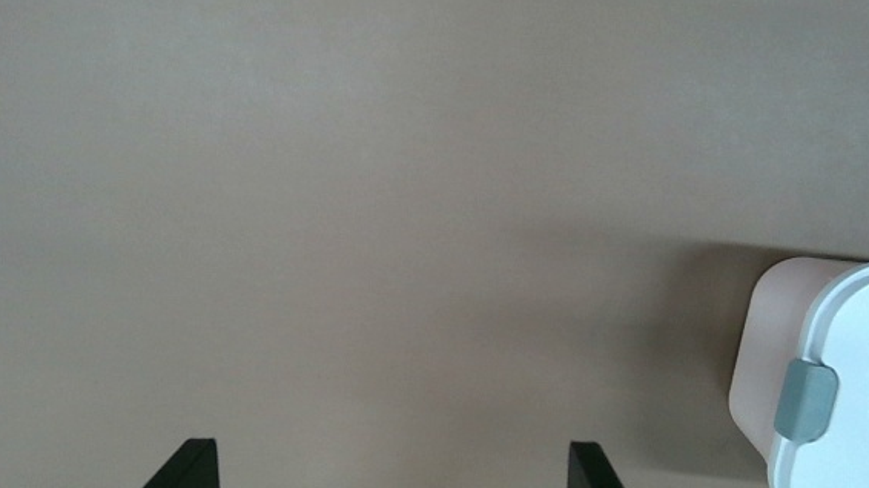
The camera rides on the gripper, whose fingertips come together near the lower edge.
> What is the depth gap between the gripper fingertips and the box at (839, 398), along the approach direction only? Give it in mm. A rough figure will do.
Around 293 millimetres.
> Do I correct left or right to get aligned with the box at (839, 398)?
Right.
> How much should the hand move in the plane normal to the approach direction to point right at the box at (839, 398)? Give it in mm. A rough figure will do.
Right: 331 millimetres / down: 81 millimetres.
